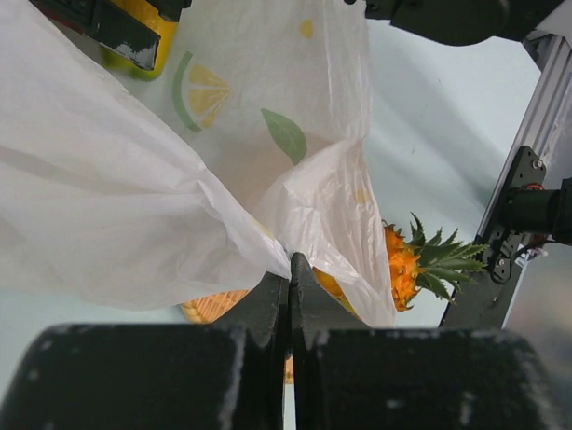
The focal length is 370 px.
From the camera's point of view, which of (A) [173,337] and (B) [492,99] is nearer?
(A) [173,337]

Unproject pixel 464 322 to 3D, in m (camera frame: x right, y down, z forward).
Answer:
(0.247, 0.149, 0.491)

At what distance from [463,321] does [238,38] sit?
0.452 meters

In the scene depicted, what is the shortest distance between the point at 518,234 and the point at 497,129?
15.8cm

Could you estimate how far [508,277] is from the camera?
1.723ft

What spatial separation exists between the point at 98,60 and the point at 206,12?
0.097 m

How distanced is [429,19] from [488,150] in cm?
45.4

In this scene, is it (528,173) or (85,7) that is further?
(528,173)

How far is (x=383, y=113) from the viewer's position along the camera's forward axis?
0.417m

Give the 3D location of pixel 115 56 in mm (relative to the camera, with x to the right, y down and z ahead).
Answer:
(-133, -124, 282)

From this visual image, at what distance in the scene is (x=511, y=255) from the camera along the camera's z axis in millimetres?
519

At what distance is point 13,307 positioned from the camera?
260mm

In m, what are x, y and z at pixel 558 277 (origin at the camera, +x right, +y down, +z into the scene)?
(0.470, 0.108, 0.604)

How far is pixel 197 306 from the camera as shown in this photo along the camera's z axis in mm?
301

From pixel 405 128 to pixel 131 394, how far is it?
45.1 cm

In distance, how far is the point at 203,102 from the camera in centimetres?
31.3

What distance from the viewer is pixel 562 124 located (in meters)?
0.590

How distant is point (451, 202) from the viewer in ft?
1.563

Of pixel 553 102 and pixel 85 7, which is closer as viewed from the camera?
pixel 85 7

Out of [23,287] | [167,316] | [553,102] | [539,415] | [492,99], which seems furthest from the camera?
[553,102]

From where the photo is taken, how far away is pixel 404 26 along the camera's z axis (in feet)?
0.436

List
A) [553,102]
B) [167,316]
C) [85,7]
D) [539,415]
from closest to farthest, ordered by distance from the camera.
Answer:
[539,415]
[85,7]
[167,316]
[553,102]

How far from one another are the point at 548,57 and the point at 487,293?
0.400 metres
